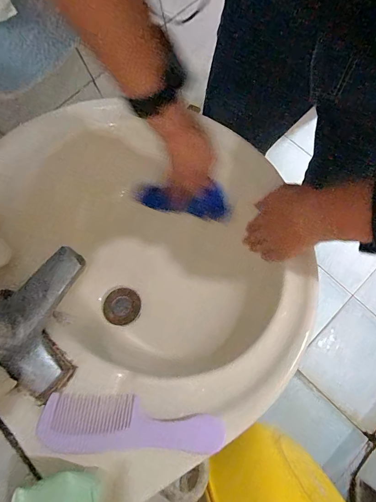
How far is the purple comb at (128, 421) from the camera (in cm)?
33.8
